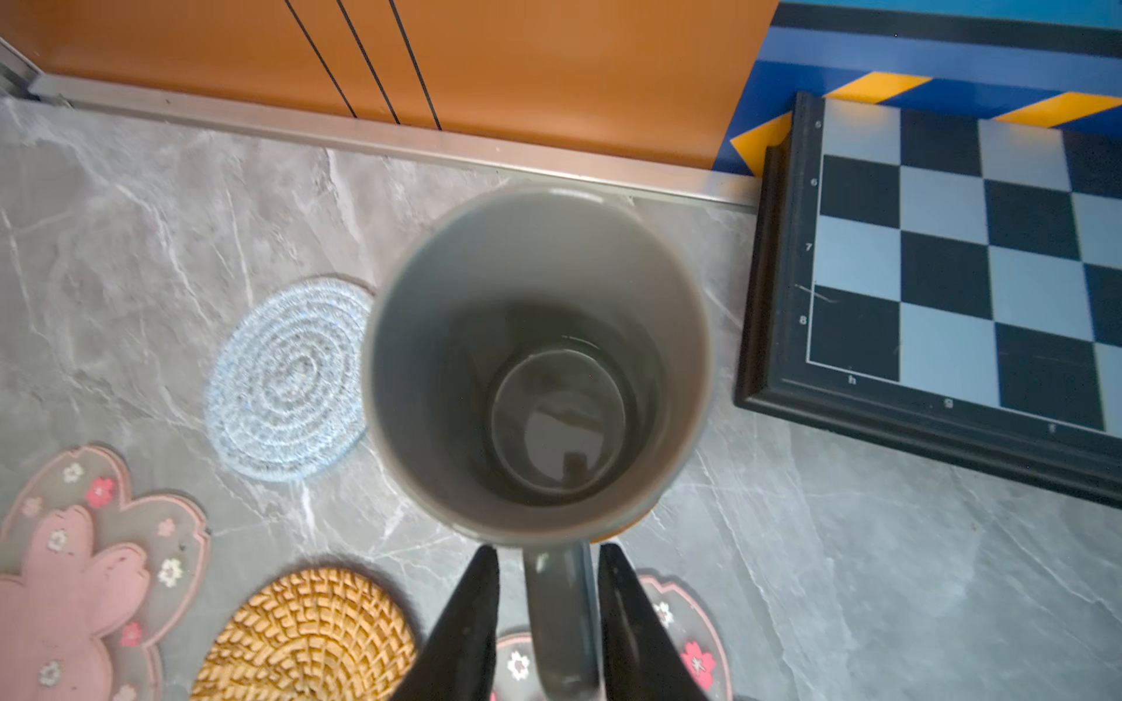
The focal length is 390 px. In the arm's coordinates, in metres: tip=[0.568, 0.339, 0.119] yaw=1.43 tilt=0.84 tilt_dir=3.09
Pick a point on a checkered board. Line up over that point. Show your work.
Checkered board: at (941, 317)
Where the gripper would land: (551, 566)
Offset right in the picture ≈ 0.163 m
Offset up in the picture ≈ 0.086 m
Picture right, in the arm's axes = (cos(yaw), sin(yaw)) = (cos(1.43), sin(1.43)) = (0.140, 0.990)
Picture up, in the arm's axes = (-sin(yaw), cos(yaw)) = (-0.990, 0.140)
Move = offset right * picture right + offset up * picture up = 0.163 * (0.140, 0.990) + 0.086 * (-0.990, 0.140) = (-0.062, 0.173) m
New position = tip + move = (0.568, 0.339) + (-0.062, 0.173) = (0.506, 0.512) m
Length of the move = sqrt((-0.062)^2 + 0.173^2) = 0.184 m
Lined up to begin with (within 0.02 m)? 0.184 >= 0.02, so no
